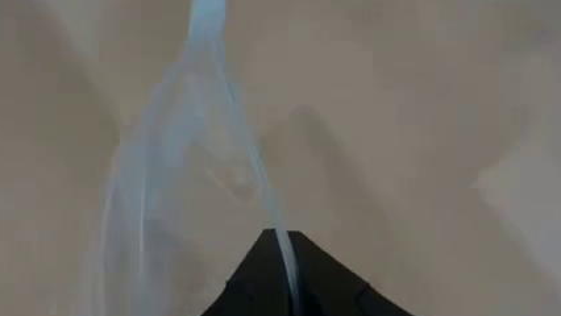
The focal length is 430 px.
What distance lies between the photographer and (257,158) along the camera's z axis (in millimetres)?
215

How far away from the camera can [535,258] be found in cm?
20.7

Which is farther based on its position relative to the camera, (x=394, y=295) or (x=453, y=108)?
(x=453, y=108)

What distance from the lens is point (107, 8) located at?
8.82 inches

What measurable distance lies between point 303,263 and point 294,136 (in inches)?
5.25

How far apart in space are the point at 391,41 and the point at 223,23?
0.088m

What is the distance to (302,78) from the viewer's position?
22.1 centimetres

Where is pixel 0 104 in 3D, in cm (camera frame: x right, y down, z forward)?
(-14.4, -2.7, 20.9)

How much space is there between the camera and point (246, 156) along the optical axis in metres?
0.215

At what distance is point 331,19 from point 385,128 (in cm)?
6.5

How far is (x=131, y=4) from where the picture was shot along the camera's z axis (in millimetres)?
225

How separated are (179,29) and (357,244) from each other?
0.465 ft

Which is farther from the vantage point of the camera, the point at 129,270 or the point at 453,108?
the point at 453,108

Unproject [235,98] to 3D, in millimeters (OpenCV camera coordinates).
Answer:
(-24, -30, 218)

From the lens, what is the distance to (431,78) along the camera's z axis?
22.5cm

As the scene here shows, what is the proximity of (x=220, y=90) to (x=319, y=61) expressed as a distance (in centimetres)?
5.3

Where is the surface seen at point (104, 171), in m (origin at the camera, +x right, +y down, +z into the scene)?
(-0.087, 0.007, 0.205)

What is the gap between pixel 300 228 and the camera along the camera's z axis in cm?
20.4

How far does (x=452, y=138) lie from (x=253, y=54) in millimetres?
108

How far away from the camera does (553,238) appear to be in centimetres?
21.0
